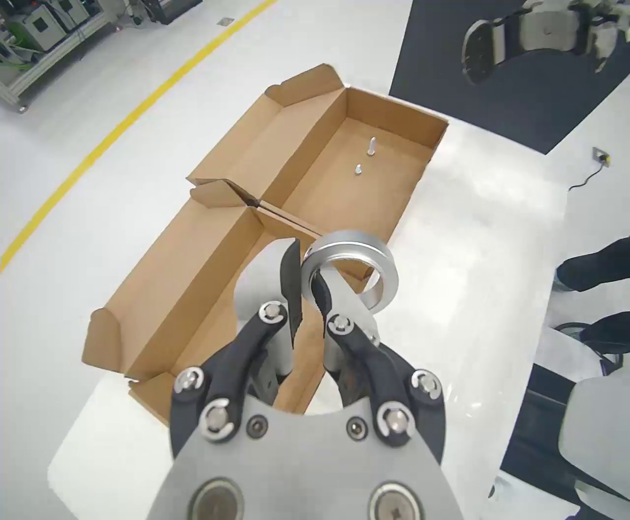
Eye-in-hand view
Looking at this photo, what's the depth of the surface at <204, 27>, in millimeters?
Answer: 1880 mm
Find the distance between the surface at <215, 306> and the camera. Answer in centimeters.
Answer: 40.1 cm
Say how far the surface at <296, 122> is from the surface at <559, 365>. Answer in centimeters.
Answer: 97.3 cm
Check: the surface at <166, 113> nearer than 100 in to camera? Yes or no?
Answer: Yes
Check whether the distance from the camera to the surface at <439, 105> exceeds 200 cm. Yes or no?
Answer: No
